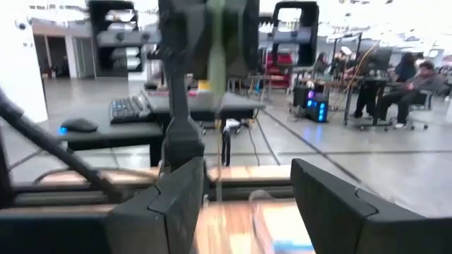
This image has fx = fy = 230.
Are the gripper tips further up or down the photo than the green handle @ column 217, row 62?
down
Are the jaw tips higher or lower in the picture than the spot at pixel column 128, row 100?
lower
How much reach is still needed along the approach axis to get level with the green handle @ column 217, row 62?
about 50 mm
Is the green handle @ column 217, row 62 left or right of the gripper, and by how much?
left 16 mm
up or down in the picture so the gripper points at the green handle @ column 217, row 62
up
